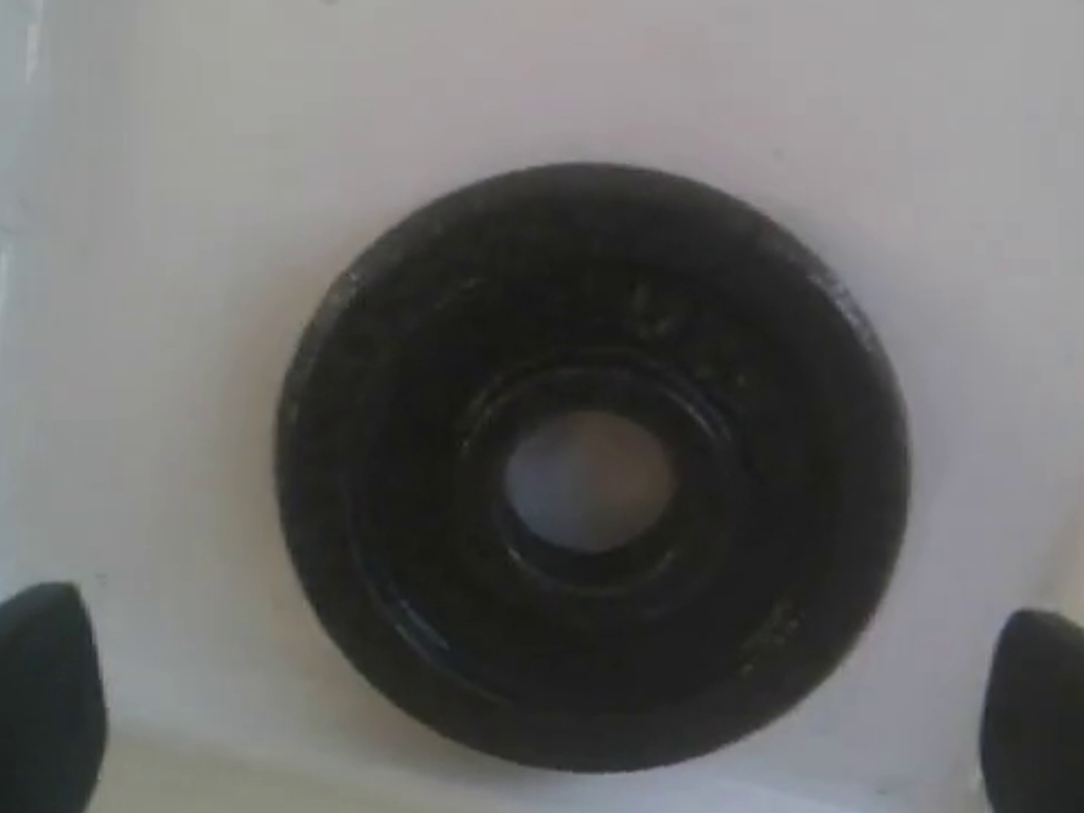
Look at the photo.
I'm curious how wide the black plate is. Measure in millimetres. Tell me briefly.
About 94 millimetres across.
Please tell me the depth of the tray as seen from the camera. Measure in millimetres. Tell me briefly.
Around 168 millimetres.
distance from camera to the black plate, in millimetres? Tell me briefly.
176 millimetres, roughly.
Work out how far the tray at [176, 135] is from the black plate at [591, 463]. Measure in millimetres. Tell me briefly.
Just about 80 millimetres.
